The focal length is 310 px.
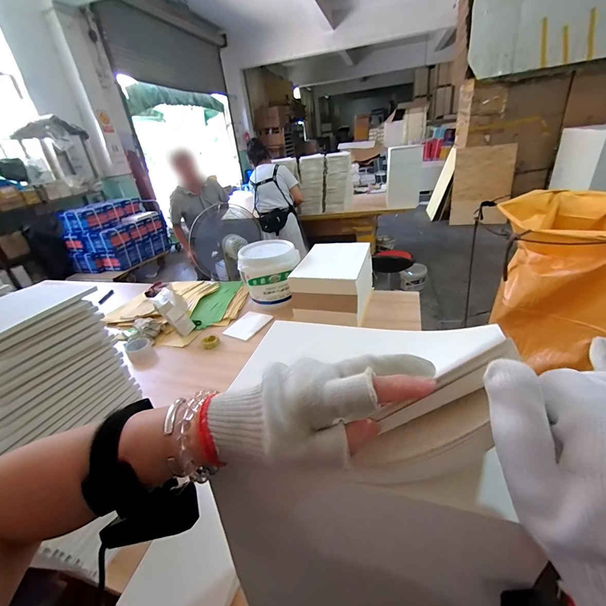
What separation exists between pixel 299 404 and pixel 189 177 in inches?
103.13

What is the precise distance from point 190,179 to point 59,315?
2300mm

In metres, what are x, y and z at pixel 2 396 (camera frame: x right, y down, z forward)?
(-0.441, 0.138, 0.451)

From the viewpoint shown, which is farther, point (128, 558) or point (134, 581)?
point (128, 558)

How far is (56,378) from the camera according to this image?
0.504 m

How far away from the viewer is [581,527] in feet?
0.441

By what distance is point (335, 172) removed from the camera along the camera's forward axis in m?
2.714

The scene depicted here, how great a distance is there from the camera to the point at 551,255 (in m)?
1.461

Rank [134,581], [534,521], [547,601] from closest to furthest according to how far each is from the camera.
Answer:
[534,521] → [547,601] → [134,581]

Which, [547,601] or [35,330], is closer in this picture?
[547,601]

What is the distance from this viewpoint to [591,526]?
132 mm

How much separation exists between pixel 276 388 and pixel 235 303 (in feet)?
4.237

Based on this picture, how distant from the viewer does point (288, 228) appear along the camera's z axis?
8.615 ft

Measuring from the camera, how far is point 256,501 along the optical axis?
272 mm

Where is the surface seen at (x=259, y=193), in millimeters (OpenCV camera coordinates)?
(-360, -896, 2516)

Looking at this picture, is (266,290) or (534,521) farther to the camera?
(266,290)

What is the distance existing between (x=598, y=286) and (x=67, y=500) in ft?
5.891

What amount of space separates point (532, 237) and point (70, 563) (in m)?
1.779

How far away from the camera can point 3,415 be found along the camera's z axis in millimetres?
451

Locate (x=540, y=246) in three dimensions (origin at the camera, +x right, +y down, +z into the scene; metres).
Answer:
(1.189, -0.282, 1.537)

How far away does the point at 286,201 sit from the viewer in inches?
101.65

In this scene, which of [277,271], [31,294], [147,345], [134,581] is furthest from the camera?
[277,271]

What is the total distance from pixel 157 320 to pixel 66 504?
1.213 m
